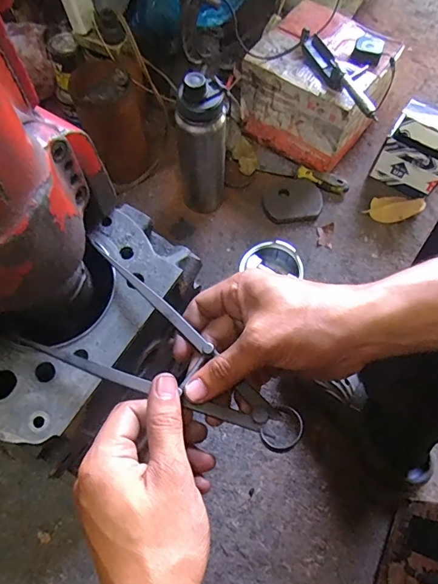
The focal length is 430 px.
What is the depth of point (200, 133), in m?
0.678
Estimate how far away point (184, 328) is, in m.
0.287
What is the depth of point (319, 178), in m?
0.834
